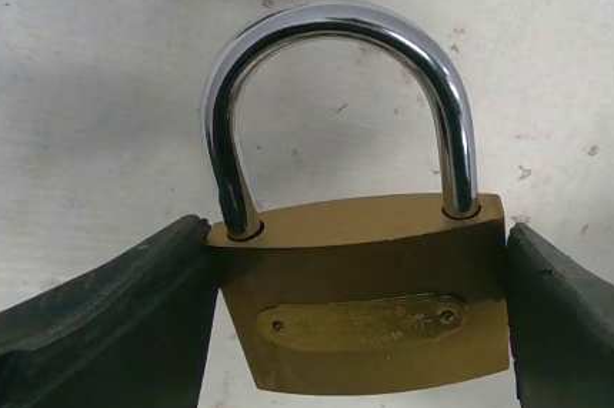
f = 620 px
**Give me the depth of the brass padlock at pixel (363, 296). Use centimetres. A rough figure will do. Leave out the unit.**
14

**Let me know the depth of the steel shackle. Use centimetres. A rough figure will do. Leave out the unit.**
12

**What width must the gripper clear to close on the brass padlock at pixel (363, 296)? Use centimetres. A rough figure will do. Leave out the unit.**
6

